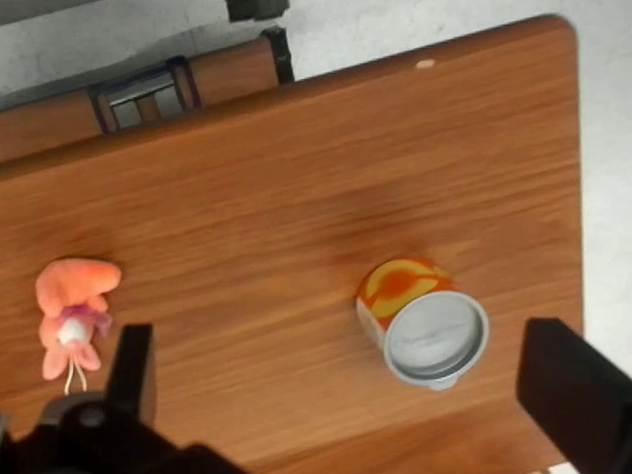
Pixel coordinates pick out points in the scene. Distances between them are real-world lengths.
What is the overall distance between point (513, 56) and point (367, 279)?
0.516 ft

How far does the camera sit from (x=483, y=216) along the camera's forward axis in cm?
45.5

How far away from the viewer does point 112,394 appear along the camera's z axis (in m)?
0.122

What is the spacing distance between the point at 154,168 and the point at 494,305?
24.9 centimetres

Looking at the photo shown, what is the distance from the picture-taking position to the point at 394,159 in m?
0.427

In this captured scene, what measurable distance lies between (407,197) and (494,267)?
0.271 ft

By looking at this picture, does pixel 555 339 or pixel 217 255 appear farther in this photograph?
pixel 217 255

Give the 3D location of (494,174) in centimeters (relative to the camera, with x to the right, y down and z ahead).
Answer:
(10.9, -3.8, 44.5)

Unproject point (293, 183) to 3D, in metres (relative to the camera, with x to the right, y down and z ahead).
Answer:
(-0.014, -0.032, 0.419)

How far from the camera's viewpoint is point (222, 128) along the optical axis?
0.396 meters

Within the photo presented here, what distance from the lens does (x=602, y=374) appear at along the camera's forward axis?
14.0 centimetres

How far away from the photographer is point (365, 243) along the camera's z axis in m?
0.445

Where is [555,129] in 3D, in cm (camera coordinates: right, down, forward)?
(14.4, -6.5, 44.2)

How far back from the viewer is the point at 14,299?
40.4cm

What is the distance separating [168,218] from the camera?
1.348 ft

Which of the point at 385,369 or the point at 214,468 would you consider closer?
the point at 214,468

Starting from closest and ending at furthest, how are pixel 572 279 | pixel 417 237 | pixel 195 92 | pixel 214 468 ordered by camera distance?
1. pixel 214 468
2. pixel 417 237
3. pixel 572 279
4. pixel 195 92

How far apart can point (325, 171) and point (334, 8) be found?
74.7cm

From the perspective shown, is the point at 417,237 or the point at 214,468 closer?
the point at 214,468

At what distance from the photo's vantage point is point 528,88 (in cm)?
42.8

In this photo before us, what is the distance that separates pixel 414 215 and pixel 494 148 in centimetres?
6.1

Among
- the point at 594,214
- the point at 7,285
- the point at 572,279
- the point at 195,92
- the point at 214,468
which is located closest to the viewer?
the point at 214,468

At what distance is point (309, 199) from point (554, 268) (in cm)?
17.8
